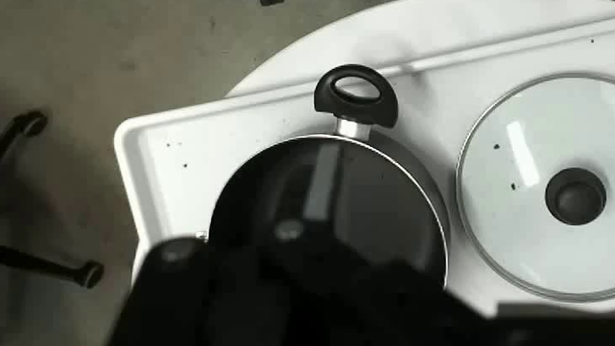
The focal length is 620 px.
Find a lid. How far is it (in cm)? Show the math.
Pixel: (576, 153)
Opposite edges: (569, 300), (576, 76)
Size in pixels = sqrt((576 - 569)**2 + (300 - 76)**2) = 224 px
Real size ~ 25.0 cm
Depth = focal length * real size / size in pixels = 620 * 25.0 / 224 = 69.2 cm
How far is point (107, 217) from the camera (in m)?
1.704
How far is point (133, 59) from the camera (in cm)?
161.9
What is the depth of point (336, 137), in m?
0.626
